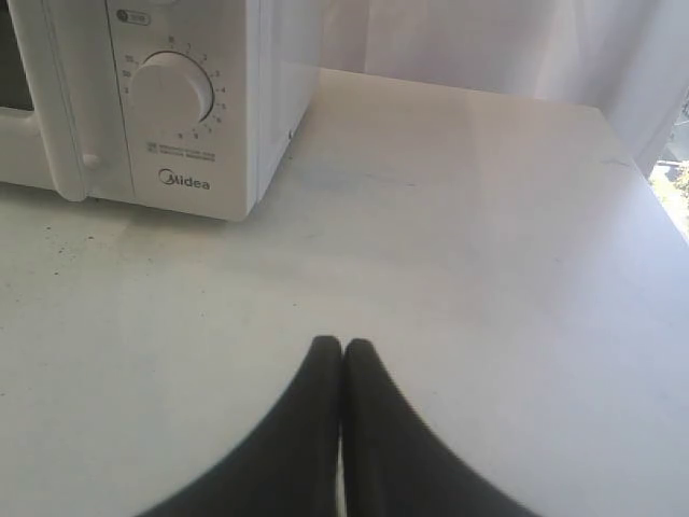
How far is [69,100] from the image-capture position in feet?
1.089

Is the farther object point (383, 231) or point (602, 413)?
point (383, 231)

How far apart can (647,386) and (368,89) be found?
1.594 ft

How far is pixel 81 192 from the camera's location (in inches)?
14.49

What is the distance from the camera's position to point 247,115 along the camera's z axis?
0.345m

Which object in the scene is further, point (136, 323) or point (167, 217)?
point (167, 217)

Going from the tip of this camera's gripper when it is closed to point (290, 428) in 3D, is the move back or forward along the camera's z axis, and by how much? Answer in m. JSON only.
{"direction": "back", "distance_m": 0.041}

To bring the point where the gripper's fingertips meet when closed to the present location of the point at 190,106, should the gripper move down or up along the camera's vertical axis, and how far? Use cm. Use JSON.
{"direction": "up", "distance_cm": 11.2}

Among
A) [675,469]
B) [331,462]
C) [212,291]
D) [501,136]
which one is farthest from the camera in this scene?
[501,136]

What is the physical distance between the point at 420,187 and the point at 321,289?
0.578 ft

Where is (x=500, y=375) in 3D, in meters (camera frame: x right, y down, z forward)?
(0.095, 0.084, 0.324)

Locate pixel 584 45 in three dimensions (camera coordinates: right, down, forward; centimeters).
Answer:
(33.4, -26.5, 74.4)

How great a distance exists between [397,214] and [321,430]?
1.260ft

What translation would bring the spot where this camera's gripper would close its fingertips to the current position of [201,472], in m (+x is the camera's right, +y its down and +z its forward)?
(-0.067, 0.081, 0.137)

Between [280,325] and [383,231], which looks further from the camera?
[383,231]

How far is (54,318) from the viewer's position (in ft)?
1.072

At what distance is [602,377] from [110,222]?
0.361 m

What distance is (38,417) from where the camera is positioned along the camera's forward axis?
0.272 metres

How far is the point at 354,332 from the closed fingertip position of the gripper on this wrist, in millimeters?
222

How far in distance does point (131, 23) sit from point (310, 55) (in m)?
0.265

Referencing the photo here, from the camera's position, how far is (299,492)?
62 mm

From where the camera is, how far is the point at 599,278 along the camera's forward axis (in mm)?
412

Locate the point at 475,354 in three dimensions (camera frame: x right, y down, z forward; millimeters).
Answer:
(83, 74, 335)

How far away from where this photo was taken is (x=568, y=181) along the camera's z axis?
1.758 feet

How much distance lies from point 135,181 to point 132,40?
10.5 centimetres

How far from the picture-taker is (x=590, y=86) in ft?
2.532

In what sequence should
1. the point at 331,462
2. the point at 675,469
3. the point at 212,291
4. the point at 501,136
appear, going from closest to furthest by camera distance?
the point at 331,462 → the point at 675,469 → the point at 212,291 → the point at 501,136
